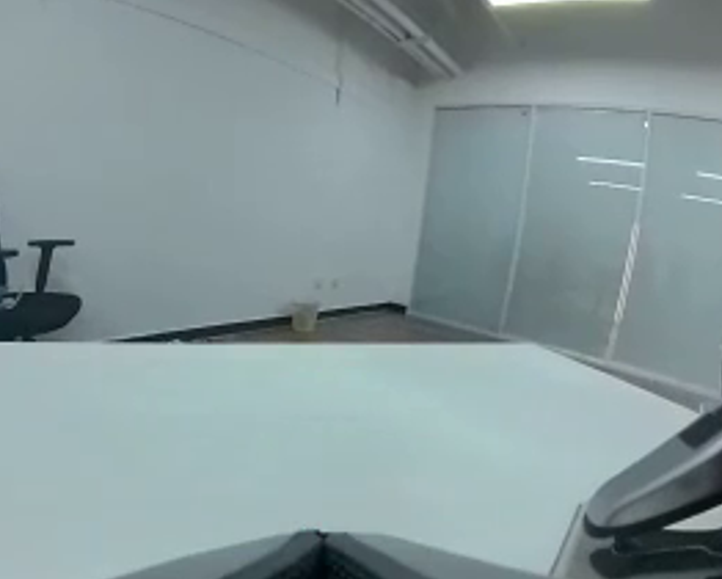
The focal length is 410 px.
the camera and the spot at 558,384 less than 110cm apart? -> Yes.
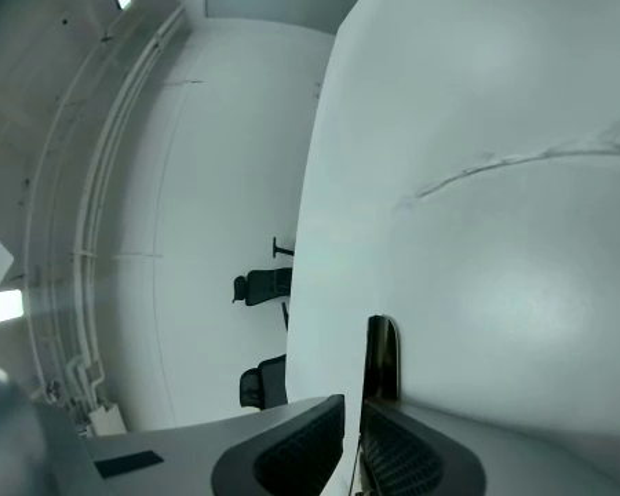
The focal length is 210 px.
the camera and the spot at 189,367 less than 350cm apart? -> Yes.
